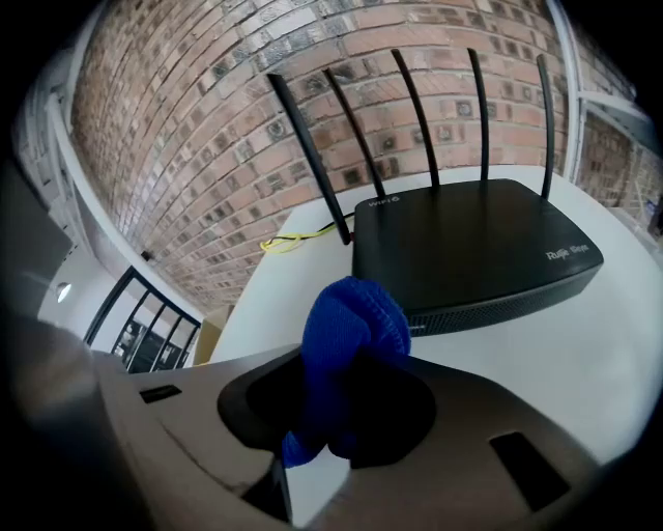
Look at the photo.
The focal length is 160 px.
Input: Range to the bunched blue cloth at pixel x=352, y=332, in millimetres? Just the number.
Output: 90
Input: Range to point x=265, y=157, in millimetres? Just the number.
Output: 385
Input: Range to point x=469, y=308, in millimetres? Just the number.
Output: 77
